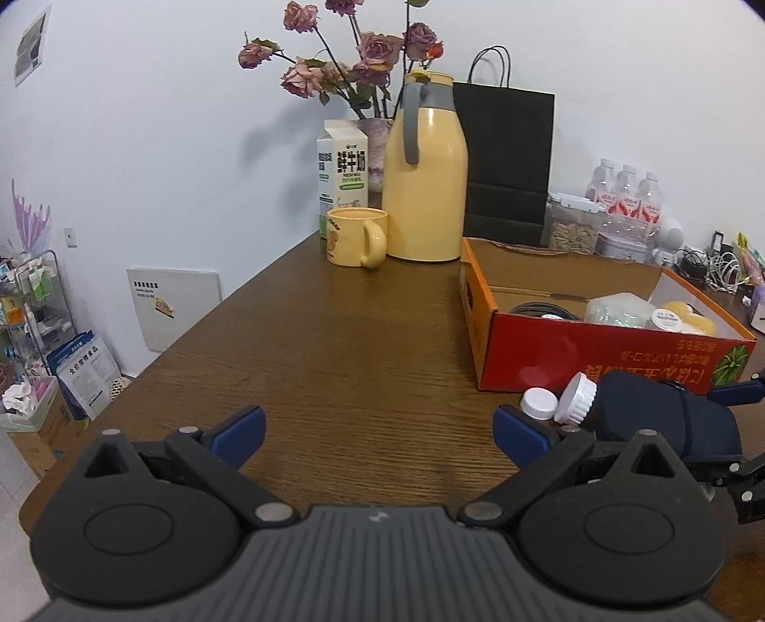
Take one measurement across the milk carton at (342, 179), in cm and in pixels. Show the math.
Real span ≈ 9.1 cm
Endpoints: (318, 179), (367, 179)
Span in the image = 367 − 318 = 49 px
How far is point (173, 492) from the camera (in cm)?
5.7
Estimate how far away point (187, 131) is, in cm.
78.8
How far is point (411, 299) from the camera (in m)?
0.442
